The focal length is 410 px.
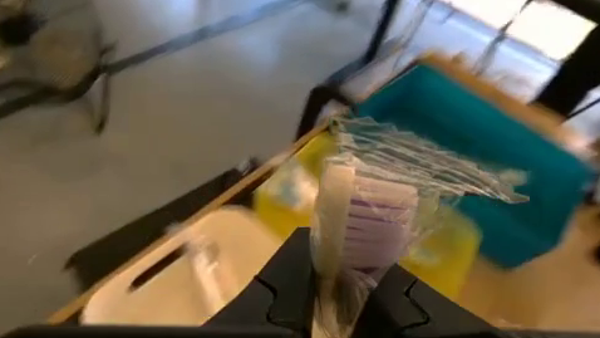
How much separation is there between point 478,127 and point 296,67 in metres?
1.691

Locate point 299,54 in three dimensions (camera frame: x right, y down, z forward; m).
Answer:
(-0.006, -0.634, 2.270)

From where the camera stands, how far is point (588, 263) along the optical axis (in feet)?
1.622

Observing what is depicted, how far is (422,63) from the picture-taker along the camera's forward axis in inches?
23.61

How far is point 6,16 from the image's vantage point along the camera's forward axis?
1.274 m

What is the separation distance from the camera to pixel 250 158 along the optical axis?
1.656 meters

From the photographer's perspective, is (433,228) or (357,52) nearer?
(433,228)

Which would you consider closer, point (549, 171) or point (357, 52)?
point (549, 171)

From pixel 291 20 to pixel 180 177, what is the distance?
1434 mm

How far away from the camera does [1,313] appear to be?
1.032 m

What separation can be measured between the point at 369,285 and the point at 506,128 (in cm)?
55.9

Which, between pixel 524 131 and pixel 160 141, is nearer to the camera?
pixel 524 131

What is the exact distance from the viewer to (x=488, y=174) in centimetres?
53.6

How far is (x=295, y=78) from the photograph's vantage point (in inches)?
83.18

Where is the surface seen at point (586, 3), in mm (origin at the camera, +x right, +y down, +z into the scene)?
(534, -309, 778)

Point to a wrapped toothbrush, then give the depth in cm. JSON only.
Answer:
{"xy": [360, 216], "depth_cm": 7.6}

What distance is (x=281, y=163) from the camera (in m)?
0.378

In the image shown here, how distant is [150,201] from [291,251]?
1404mm

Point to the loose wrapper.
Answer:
[428,165]
